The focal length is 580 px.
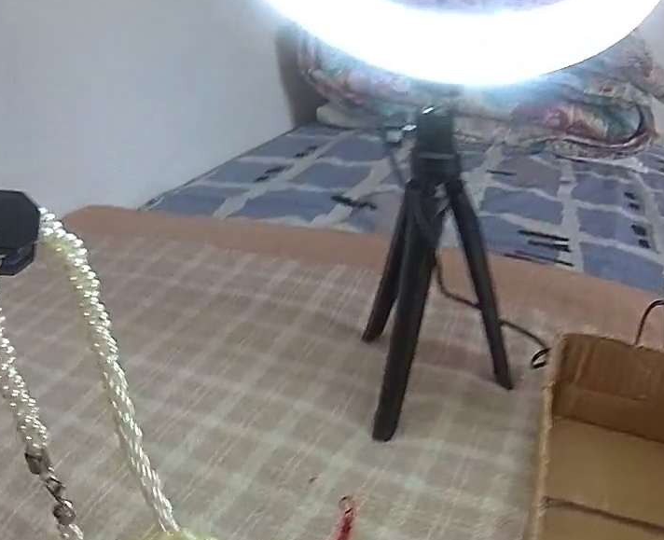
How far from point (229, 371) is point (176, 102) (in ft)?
2.053

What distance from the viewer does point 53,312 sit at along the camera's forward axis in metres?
0.508

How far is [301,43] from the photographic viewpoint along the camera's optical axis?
3.777 ft

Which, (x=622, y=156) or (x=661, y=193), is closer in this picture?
(x=661, y=193)

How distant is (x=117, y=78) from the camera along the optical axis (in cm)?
76.6

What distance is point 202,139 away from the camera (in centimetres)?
97.7

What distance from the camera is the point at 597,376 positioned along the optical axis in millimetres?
342

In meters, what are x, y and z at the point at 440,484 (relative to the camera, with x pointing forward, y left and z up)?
(0.313, -0.066, -0.119)

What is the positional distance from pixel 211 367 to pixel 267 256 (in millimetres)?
191

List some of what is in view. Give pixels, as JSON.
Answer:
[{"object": "white pearl necklace", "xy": [100, 346]}]

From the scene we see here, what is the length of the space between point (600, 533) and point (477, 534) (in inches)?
2.84

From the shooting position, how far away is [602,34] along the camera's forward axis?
259 mm

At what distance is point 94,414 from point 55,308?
0.192 meters

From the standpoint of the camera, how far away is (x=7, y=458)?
1.074ft

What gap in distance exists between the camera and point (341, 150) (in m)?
1.045

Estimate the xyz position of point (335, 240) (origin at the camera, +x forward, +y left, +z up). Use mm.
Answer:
(621, -4, 32)

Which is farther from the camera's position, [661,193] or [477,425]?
[661,193]

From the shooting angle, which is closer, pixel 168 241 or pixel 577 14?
pixel 577 14
